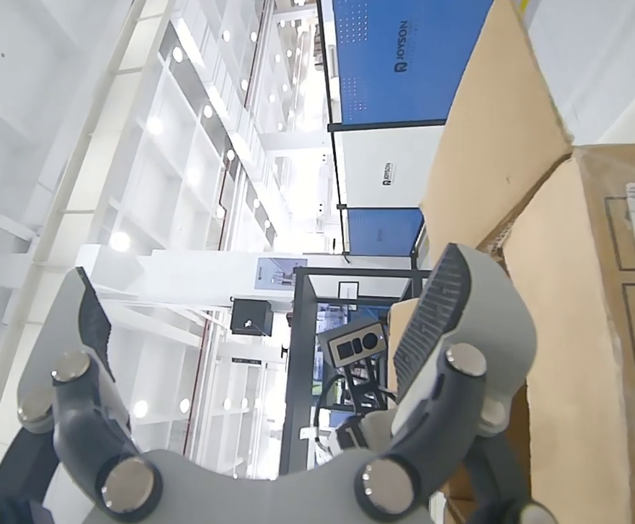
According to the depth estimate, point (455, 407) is 7cm from the camera.
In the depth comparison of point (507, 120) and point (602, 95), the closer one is point (507, 120).
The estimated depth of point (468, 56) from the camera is 242cm.
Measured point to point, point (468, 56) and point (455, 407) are 295cm apart.
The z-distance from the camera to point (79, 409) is 7cm.
